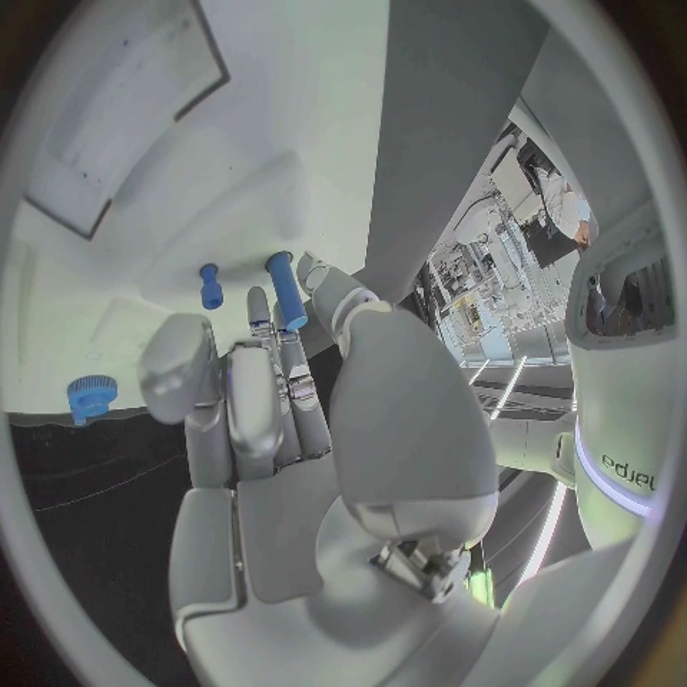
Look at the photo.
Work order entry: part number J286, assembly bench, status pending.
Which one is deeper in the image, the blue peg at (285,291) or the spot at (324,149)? Probably the blue peg at (285,291).
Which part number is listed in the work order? J286
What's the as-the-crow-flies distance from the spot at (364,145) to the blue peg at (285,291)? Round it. Just about 9 centimetres.
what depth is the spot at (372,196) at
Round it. I'd say 14 centimetres.
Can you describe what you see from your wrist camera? My grey robotic hand reaches towards a pale surface holding a few blue parts. On the right there is a white, rounded robot body with a glowing light band, and a cluttered room with bright strip lights lies beyond it. The view is round, with dark corners.
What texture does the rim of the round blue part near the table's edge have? Its rim is ridged, with small teeth or grooves all around.
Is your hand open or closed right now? Partly open, with fingers extended
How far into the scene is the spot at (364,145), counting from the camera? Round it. It's about 9 centimetres away.
